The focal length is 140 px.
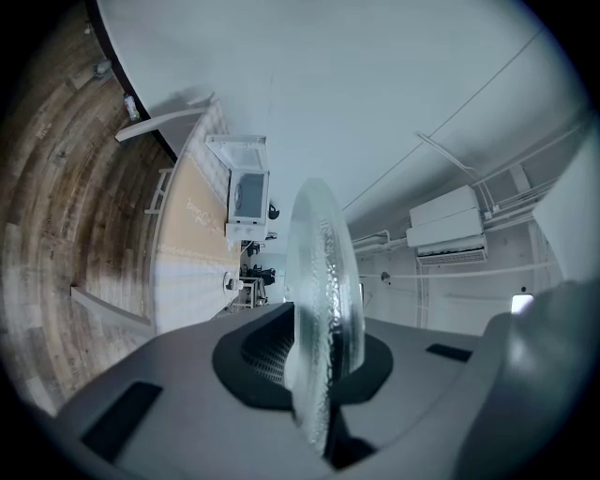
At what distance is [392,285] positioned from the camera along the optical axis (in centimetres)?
264.3

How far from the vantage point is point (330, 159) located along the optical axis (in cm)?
111.8

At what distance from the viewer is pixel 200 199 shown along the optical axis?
483mm

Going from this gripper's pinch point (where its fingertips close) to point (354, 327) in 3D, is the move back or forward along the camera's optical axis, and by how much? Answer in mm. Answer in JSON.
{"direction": "back", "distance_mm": 43}

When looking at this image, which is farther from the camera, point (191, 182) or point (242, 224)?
point (242, 224)

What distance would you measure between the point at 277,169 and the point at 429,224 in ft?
5.952

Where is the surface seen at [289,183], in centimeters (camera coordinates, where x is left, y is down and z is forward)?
(12.2, -60.2, 150.7)

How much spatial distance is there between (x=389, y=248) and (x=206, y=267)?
101.49 inches

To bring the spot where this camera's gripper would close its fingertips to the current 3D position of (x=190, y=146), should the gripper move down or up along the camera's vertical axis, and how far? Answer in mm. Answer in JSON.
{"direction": "up", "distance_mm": 360}

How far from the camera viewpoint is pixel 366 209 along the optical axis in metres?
2.153

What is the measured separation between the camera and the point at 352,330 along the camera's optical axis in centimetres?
6.6

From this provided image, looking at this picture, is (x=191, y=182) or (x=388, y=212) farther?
(x=388, y=212)

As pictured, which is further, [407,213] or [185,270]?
[407,213]

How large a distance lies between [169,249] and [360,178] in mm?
1591

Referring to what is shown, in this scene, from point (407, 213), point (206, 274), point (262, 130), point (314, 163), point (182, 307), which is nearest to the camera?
point (182, 307)

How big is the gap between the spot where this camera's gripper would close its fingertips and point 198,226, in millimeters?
571

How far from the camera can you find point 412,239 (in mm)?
1568

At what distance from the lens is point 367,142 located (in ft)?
2.911

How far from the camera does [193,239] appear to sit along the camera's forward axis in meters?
0.458

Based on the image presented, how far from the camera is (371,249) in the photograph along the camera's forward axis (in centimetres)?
247.2

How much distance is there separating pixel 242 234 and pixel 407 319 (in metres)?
3.132

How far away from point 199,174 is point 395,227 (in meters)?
2.960

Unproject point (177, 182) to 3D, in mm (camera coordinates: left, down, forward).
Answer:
(369, -166, 330)

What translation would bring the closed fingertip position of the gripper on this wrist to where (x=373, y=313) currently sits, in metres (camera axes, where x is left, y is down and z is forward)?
(-1.826, 1.857, 2.945)

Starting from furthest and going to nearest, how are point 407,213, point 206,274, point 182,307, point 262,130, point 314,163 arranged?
point 407,213 > point 314,163 > point 262,130 > point 206,274 > point 182,307

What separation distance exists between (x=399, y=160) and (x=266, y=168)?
3.806 feet

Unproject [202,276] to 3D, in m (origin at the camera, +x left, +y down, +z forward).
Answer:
(0.423, 0.169, 0.533)
